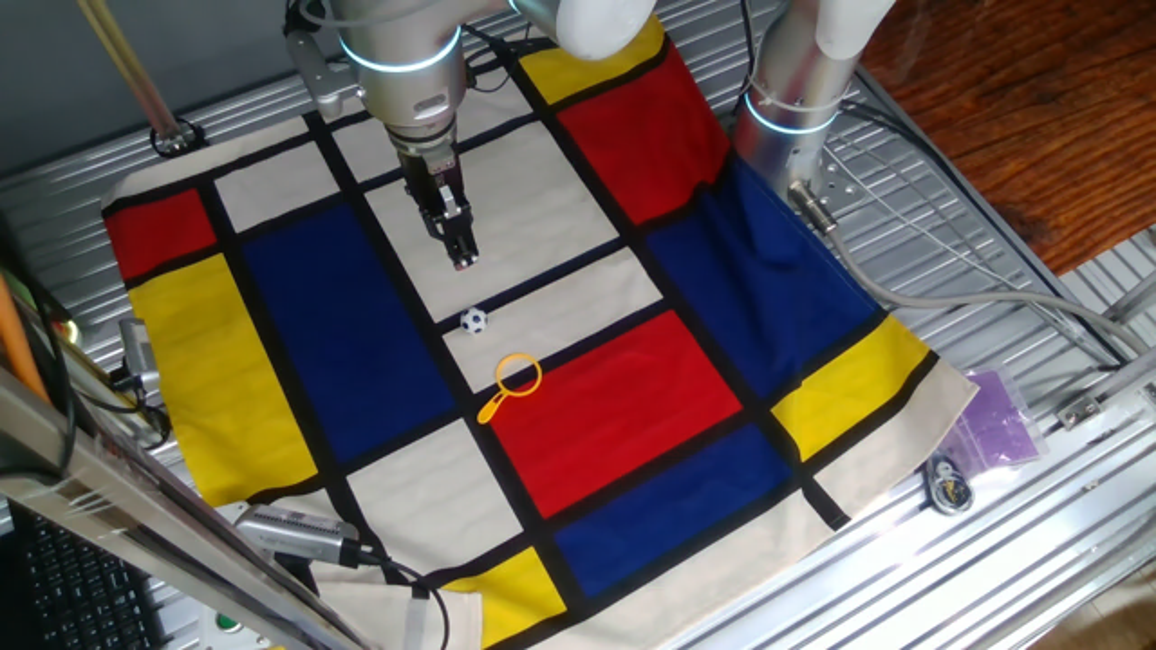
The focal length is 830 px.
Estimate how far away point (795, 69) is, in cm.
99.3
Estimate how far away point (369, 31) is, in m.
0.643
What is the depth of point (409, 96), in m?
0.708
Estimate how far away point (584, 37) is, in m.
0.627
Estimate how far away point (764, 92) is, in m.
1.052
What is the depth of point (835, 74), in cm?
99.5
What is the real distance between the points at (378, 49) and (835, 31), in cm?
52.3
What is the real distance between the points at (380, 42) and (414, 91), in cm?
5.9
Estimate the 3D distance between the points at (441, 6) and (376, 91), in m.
0.101
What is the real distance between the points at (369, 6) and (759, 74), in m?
0.579
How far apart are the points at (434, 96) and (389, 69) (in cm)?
4.6
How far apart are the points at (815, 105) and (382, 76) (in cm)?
57.4
